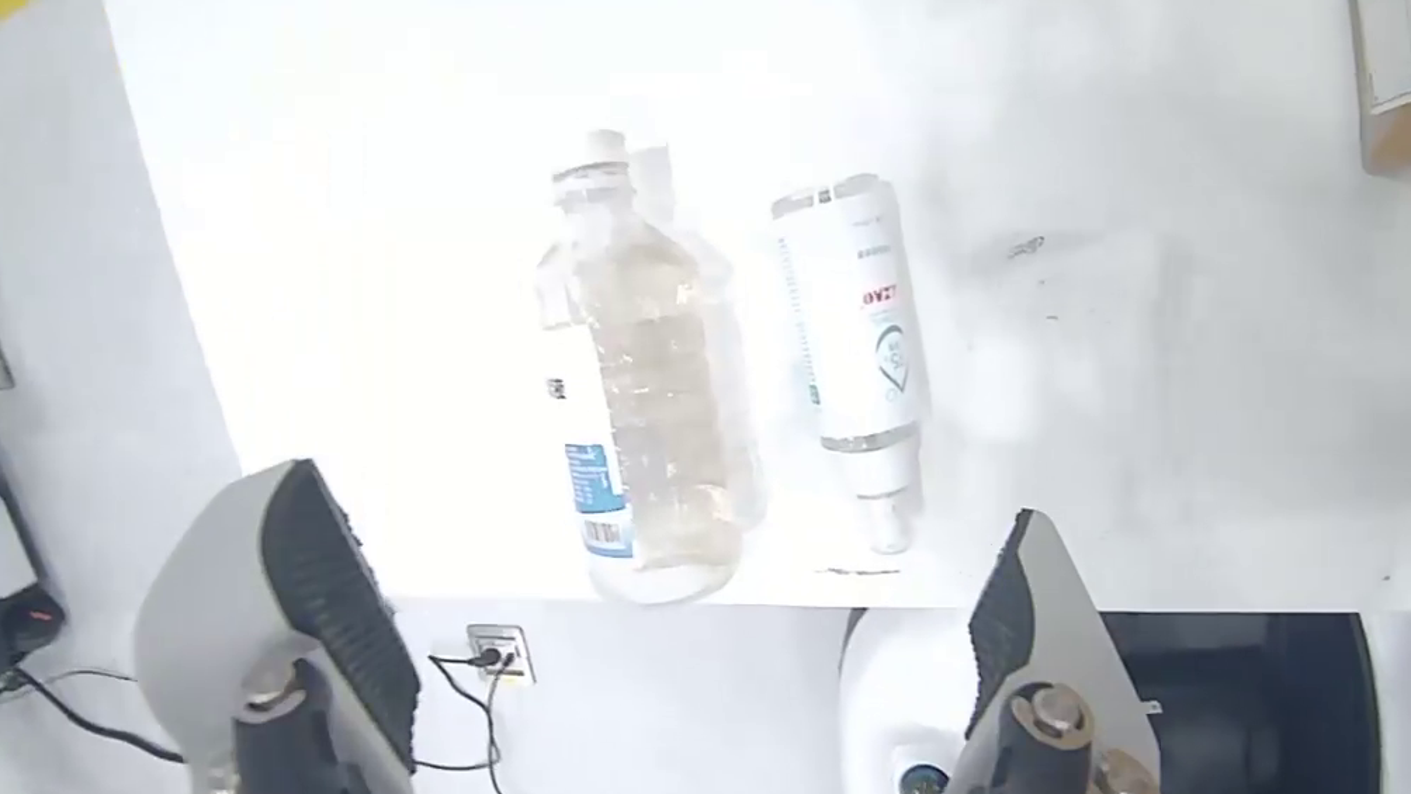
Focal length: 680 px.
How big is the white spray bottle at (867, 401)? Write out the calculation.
Actual span ≈ 14.5 cm
Opposite edges: (828, 185), (895, 555)
Span in the image = √((895 - 828)² + (555 - 185)²) = 376 px
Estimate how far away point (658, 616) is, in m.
1.07
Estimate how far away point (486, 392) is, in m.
0.34
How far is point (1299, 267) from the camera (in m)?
0.22
